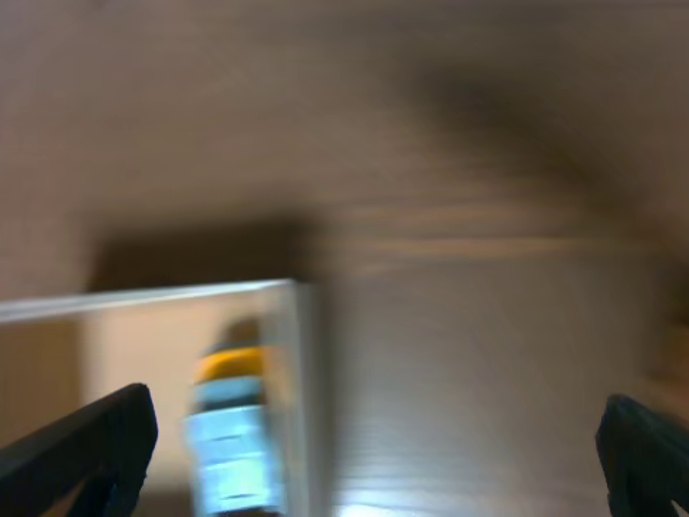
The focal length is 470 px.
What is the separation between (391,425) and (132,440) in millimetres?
279

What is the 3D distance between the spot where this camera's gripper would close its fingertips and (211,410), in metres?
0.212

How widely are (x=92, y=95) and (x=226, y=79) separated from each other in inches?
4.49

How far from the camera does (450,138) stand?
0.362 metres

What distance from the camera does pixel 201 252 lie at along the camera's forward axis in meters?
0.374

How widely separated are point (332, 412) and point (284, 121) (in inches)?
9.09

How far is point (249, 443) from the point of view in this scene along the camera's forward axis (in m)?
0.281

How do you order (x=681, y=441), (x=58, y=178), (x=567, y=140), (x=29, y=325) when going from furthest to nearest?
(x=58, y=178) > (x=567, y=140) > (x=29, y=325) > (x=681, y=441)

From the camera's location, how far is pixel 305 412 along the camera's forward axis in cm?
30.3

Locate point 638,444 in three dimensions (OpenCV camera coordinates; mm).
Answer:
(52, 33, 79)

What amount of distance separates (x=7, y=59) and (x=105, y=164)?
132 mm

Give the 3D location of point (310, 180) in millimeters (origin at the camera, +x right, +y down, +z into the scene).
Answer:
(-26, -62, 371)

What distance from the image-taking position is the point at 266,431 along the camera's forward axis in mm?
280

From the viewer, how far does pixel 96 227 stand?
1.268 ft

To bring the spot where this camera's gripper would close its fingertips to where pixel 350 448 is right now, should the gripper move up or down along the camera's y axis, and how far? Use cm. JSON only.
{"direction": "down", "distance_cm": 10.6}

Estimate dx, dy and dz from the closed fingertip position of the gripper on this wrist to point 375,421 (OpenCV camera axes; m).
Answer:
(0.018, 0.086, 0.251)

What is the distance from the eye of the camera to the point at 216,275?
371 millimetres

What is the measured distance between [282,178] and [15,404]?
0.232 meters

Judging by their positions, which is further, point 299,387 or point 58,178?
point 58,178

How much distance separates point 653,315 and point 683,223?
74 millimetres

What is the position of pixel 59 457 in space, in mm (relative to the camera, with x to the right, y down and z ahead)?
(-42, 29, 71)

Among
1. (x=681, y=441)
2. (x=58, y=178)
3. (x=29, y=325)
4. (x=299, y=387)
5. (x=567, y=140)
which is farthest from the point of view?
(x=58, y=178)

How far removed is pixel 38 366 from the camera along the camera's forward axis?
1.069 ft

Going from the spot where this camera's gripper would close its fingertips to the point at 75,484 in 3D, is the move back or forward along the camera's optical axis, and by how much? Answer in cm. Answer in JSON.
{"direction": "back", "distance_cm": 1.9}

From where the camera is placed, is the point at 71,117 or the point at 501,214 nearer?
the point at 501,214

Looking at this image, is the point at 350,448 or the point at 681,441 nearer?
the point at 681,441

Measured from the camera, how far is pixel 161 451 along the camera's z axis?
14.20 inches
